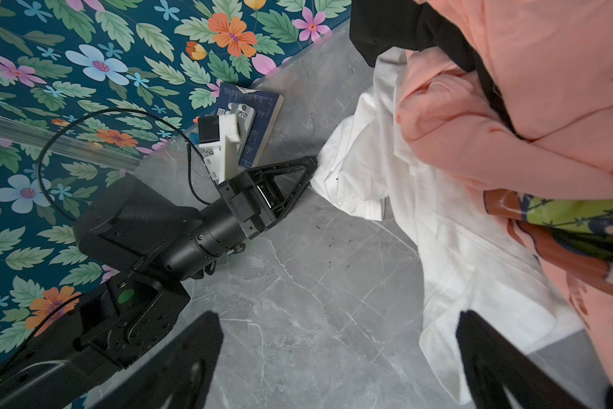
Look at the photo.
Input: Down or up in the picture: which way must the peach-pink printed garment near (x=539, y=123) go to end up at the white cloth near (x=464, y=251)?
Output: down
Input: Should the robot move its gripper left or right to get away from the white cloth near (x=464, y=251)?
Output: left
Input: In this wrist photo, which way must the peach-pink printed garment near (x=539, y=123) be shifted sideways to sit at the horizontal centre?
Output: left
